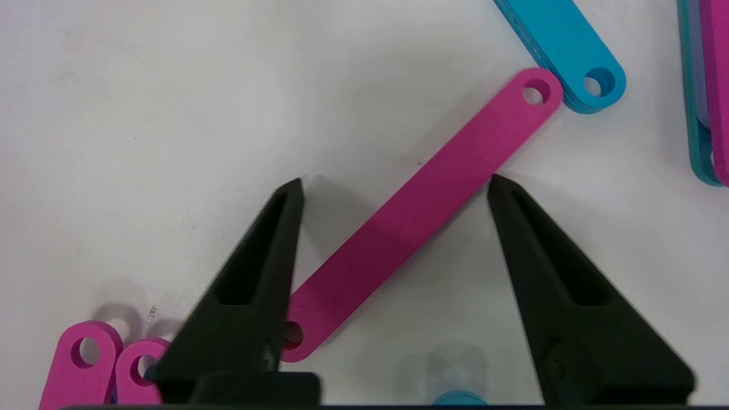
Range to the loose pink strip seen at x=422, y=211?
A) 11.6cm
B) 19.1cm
A) 11.6cm
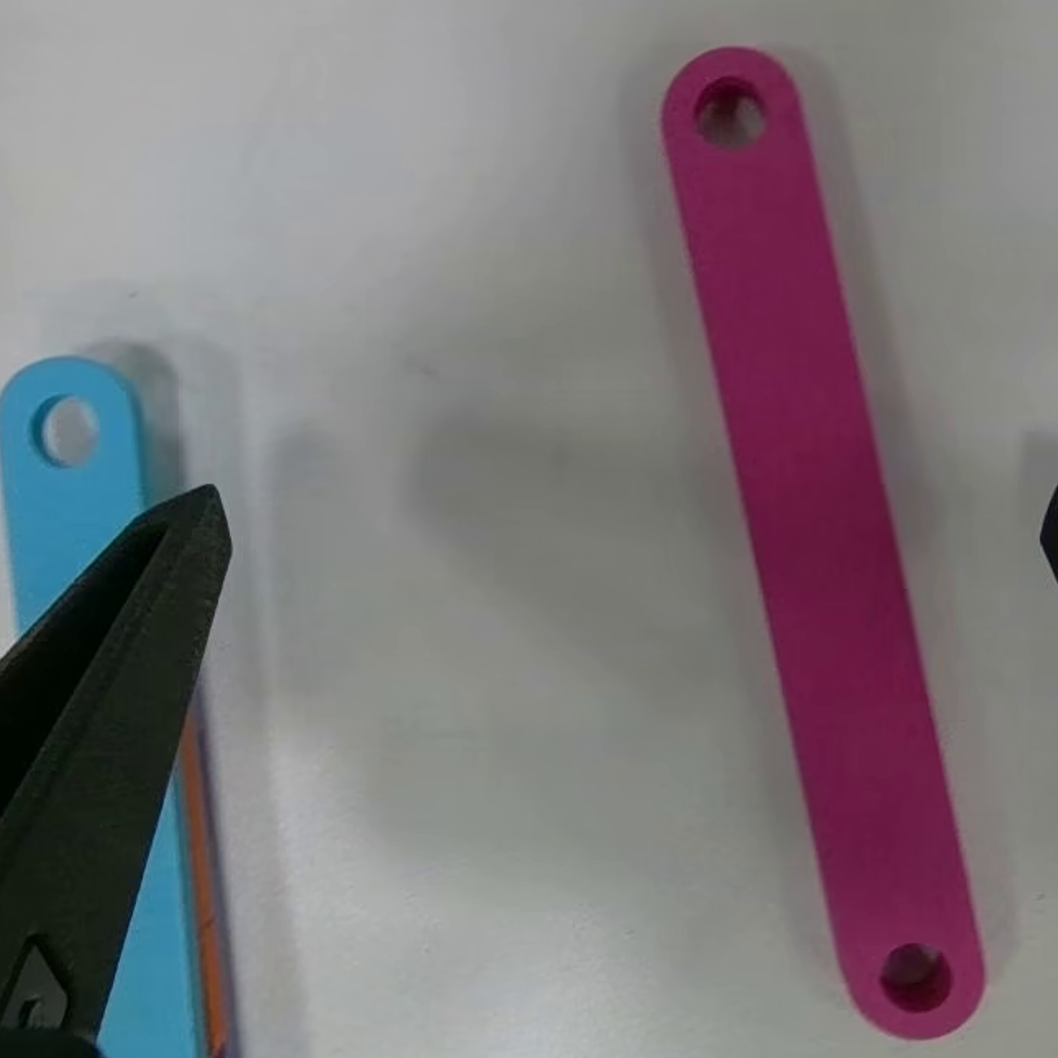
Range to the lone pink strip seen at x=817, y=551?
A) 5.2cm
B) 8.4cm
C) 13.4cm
C) 13.4cm
